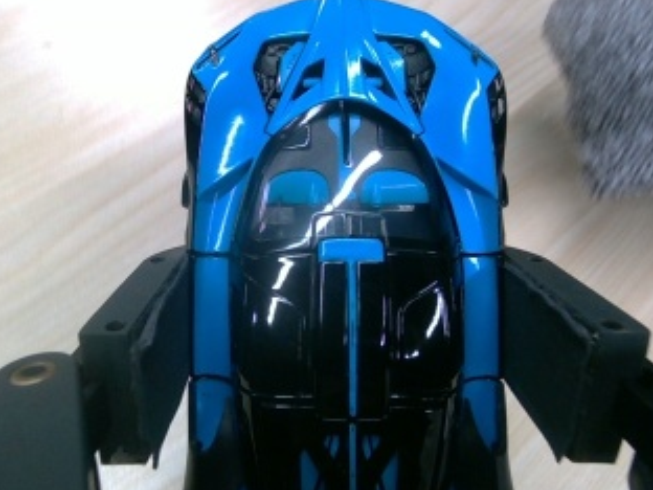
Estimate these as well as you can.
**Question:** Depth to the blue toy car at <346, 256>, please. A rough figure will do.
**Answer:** around 0.08 m

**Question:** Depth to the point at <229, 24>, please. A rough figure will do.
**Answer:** around 0.24 m

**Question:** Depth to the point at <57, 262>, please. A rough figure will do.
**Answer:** around 0.17 m

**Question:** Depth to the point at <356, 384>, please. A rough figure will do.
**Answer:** around 0.08 m

